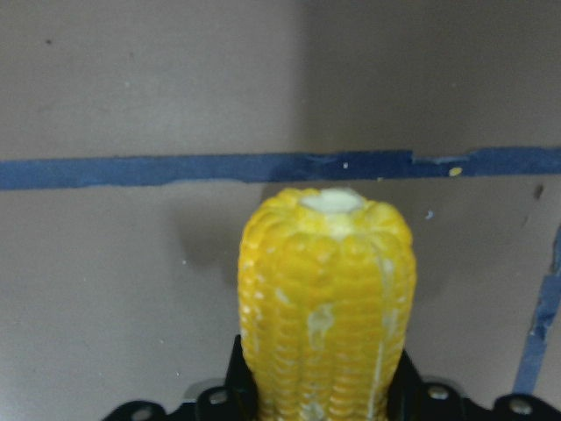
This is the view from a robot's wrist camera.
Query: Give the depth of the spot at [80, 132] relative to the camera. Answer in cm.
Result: I'd estimate 12.8 cm.
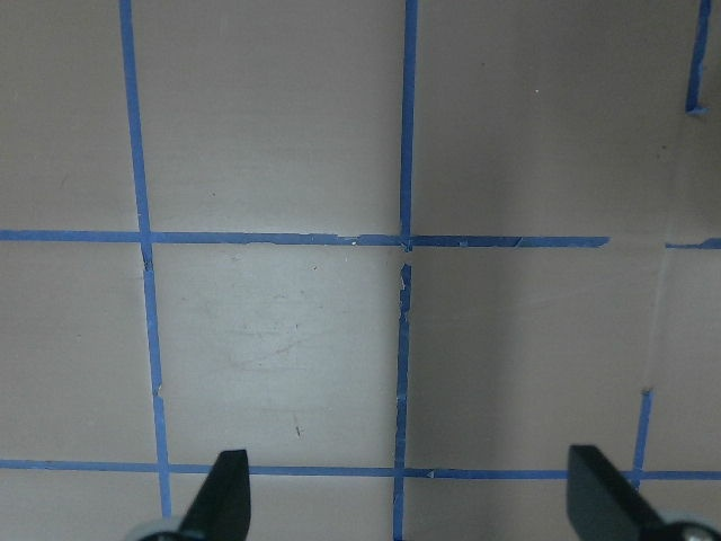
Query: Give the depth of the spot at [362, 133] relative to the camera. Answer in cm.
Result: I'd estimate 45.7 cm.
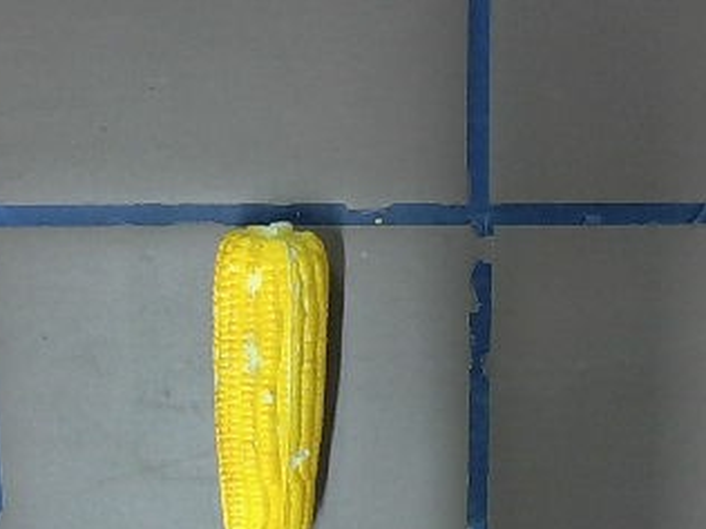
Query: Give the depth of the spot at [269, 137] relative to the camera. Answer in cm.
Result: I'd estimate 48.8 cm.
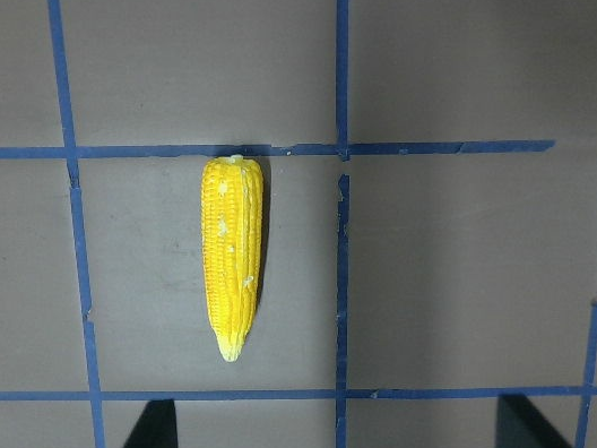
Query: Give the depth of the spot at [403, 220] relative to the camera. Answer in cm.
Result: I'd estimate 47.5 cm.
